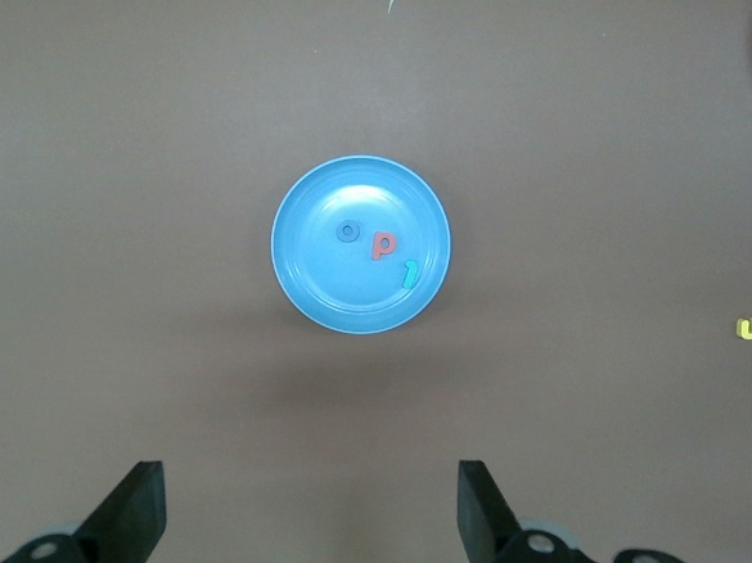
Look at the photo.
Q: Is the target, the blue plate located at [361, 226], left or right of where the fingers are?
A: Right.
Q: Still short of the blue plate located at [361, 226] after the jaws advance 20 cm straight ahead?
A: Yes.
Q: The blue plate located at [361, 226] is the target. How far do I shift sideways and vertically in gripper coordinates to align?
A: Right: 2.9 cm, up: 9.0 cm.
